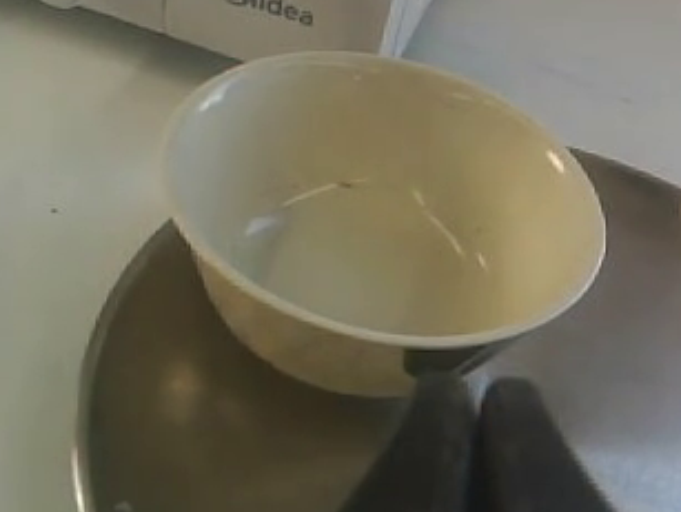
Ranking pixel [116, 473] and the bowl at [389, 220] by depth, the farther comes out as the bowl at [389, 220].
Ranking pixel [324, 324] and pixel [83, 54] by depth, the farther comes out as pixel [83, 54].
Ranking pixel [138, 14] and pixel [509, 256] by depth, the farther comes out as pixel [138, 14].
